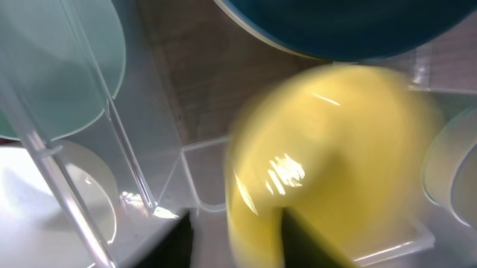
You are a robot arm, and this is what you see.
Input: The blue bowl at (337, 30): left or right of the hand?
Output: Right.
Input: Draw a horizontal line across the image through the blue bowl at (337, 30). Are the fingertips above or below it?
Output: Below.
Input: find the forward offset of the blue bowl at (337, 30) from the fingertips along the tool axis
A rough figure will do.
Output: Around 4 inches.
